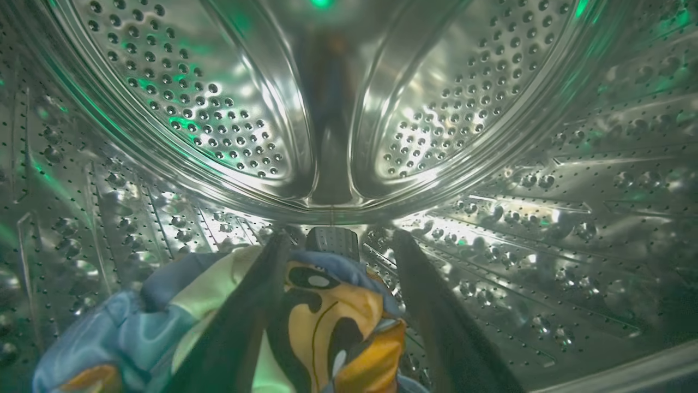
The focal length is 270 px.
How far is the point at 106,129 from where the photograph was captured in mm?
265

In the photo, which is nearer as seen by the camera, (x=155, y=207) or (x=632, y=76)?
(x=632, y=76)

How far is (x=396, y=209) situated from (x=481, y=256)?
0.392 ft

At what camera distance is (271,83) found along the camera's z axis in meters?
0.248

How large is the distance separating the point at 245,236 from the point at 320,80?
19.9 cm

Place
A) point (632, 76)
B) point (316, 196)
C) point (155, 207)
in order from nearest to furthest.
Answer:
point (632, 76) < point (155, 207) < point (316, 196)

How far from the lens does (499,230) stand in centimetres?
27.4

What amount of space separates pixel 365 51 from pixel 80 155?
0.923 ft

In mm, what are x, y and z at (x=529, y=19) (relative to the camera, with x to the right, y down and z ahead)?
(167, -176, 233)

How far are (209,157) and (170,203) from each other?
2.66 inches

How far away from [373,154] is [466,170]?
115 millimetres

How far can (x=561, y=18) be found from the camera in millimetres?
231

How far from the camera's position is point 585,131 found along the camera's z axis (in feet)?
0.773

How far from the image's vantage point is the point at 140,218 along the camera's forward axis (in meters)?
0.262

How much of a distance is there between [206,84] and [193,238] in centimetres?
16.0

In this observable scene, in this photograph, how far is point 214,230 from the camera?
0.305m

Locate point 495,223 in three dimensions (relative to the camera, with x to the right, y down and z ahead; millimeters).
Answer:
(156, 15, 280)

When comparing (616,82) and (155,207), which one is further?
(155,207)

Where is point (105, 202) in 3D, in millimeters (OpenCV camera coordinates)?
(-228, -7, 240)

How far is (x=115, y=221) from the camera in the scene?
0.241 m

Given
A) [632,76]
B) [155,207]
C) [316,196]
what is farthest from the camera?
[316,196]

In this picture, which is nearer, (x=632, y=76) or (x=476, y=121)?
(x=632, y=76)

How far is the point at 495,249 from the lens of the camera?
0.268 meters
